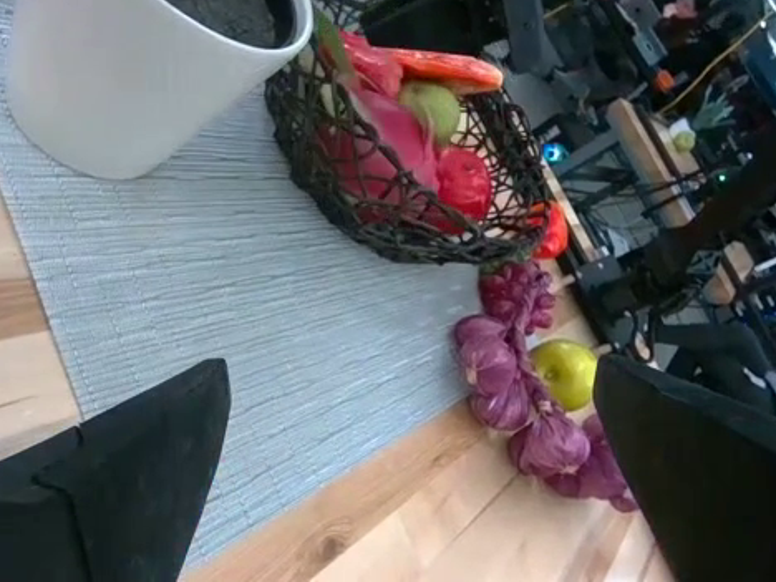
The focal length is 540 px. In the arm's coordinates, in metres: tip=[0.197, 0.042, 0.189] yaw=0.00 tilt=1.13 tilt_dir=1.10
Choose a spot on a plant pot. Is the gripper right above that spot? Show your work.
Plant pot: pixel (128, 75)
Where the gripper would land: (67, 519)
Gap right in the image ≈ -0.053 m, after correcting for the viewing angle (in raw pixels, the point is right of the landing spot)
Gap up in the image ≈ 0.168 m
Image right, in the arm's axes = (cos(yaw), sin(yaw)) = (cos(0.00), sin(0.00)) = (1.000, 0.000)
Image up, in the arm's axes = (-sin(yaw), cos(yaw)) = (0.000, 1.000)
Move = gap right × image right + gap up × image up = -0.053 × (1.000, 0.000) + 0.168 × (0.000, 1.000) = (-0.053, 0.168) m
New position = tip + move = (0.197, 0.042) + (-0.053, 0.168) = (0.144, 0.210) m
Distance to move = √((-0.053)² + 0.168²) = 0.176 m
Lined up (within 0.02 m)? 0.176 ≥ 0.02, so no
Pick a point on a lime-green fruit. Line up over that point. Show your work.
Lime-green fruit: pixel (430, 100)
Where the gripper would land: (67, 519)
Gap right in the image ≈ 0.188 m
Gap up in the image ≈ 0.380 m
Image right, in the arm's axes = (cos(yaw), sin(yaw)) = (cos(0.00), sin(0.00)) = (1.000, 0.000)
Image up, in the arm's axes = (-sin(yaw), cos(yaw)) = (0.000, 1.000)
Move = gap right × image right + gap up × image up = 0.188 × (1.000, 0.000) + 0.380 × (0.000, 1.000) = (0.188, 0.380) m
New position = tip + move = (0.197, 0.042) + (0.188, 0.380) = (0.385, 0.422) m
Distance to move = √(0.188² + 0.380²) = 0.424 m
Lined up before moving (within 0.02 m)? 0.424 ≥ 0.02, so no
